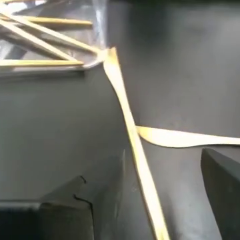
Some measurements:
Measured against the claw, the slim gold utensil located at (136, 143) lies left.
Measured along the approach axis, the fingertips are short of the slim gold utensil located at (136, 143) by 0.07 metres.
